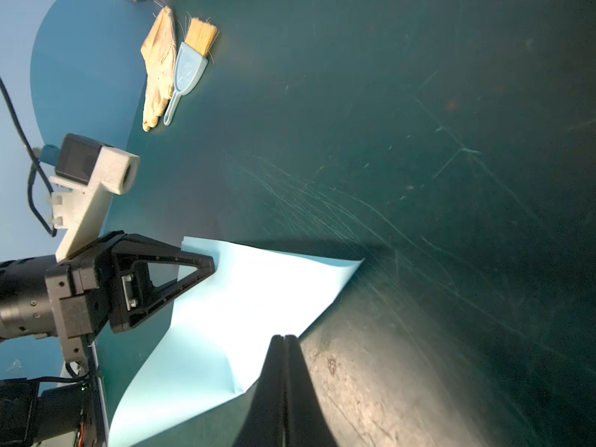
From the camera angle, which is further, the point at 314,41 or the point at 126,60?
the point at 126,60

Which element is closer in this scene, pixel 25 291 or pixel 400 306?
pixel 400 306

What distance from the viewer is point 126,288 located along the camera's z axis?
0.621ft

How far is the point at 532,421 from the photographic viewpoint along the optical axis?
0.317 ft

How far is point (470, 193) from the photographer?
0.118 meters

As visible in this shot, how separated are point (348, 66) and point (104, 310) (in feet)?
0.789

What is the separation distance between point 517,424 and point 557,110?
0.109 m

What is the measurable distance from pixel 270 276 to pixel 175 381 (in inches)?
4.62

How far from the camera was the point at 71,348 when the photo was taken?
158 millimetres

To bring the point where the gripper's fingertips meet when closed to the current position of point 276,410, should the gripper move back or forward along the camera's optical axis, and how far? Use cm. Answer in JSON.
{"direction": "back", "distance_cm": 2.8}

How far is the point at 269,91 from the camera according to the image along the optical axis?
229 millimetres

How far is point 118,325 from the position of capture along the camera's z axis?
0.187 metres

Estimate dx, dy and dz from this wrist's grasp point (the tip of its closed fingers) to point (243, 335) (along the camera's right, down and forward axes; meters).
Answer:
(-0.035, 0.033, 0.098)

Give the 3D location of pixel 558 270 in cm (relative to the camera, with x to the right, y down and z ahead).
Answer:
(9.1, 1.5, 9.8)

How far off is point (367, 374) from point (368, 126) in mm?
129

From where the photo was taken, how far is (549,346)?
9.7 centimetres

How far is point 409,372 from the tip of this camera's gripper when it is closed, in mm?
66

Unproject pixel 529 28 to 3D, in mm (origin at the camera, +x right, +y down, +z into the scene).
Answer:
(98, -78, 113)

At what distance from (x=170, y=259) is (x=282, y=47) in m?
0.205

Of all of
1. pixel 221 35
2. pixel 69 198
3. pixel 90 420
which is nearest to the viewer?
pixel 69 198

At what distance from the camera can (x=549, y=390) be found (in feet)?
0.313

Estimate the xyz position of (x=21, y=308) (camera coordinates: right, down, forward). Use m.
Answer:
(-0.200, 0.057, 0.165)

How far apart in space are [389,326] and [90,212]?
0.219 metres

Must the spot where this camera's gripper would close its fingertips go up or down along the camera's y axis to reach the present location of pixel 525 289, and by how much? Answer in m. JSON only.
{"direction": "up", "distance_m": 0.024}

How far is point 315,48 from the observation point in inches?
7.77

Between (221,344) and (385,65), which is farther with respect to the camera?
(221,344)

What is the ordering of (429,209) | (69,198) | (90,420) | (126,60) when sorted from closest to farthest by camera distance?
(429,209) → (69,198) → (90,420) → (126,60)
